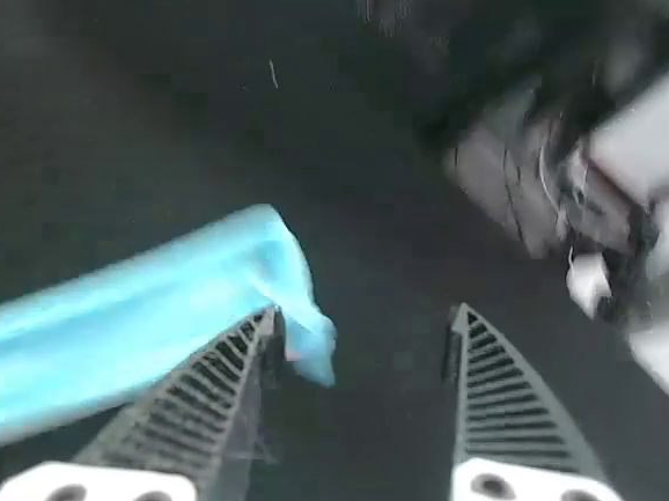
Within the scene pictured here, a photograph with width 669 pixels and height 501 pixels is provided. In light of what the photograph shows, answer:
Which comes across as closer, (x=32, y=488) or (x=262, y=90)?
(x=32, y=488)

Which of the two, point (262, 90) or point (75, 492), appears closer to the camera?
point (75, 492)

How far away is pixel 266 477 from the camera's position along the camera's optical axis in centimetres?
31.8

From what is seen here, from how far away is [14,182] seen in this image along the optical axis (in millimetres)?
343

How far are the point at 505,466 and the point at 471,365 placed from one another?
31 millimetres

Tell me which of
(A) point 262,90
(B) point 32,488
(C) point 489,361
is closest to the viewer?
(B) point 32,488

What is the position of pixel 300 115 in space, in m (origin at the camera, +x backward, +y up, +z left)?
(-0.444, 0.116, 0.029)

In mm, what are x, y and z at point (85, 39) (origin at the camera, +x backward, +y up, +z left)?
(-407, 165, 195)

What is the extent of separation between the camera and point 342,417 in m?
0.348

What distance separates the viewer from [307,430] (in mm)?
337

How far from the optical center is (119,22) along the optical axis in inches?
16.74

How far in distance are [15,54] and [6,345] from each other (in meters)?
0.223

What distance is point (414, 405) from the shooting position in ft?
1.206

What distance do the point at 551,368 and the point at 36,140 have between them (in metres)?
0.415

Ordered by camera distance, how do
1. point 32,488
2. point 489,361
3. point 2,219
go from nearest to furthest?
point 32,488, point 489,361, point 2,219

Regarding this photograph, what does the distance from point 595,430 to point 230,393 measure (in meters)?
0.390

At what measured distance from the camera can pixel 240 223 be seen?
38.3cm

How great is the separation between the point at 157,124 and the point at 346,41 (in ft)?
0.686

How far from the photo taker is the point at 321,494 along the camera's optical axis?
32.4 cm

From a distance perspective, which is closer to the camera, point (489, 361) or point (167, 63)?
point (489, 361)

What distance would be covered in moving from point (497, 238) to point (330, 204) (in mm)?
152

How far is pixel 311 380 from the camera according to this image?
0.352 m

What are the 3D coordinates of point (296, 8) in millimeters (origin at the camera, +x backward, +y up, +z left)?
(-499, 232, 36)
